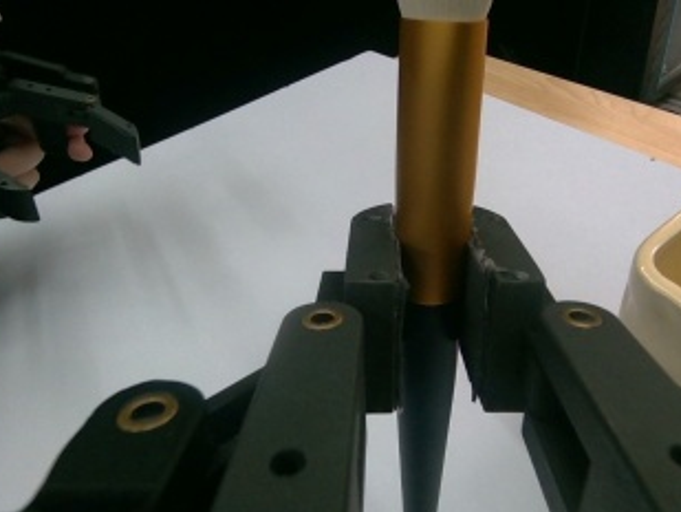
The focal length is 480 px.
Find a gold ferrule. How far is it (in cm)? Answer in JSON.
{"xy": [441, 47], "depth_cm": 8.0}
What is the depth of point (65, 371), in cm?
31.1
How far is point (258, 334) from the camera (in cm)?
30.6
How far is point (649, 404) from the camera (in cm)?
5.6
